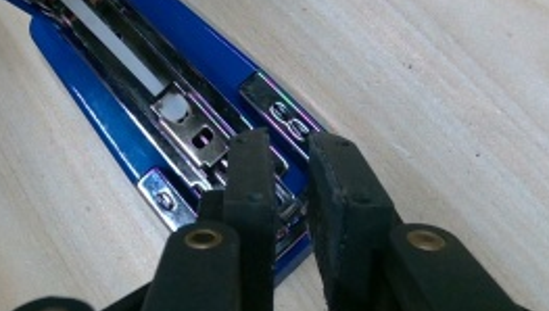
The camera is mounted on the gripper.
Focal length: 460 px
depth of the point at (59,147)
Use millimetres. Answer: Roughly 164mm.
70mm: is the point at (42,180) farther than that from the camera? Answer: Yes.
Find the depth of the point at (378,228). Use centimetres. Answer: Roughly 6.7cm.
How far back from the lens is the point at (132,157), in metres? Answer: Roughly 0.144m.
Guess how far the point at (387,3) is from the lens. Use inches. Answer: Roughly 6.2in.
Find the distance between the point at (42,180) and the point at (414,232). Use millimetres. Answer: Roughly 141mm.
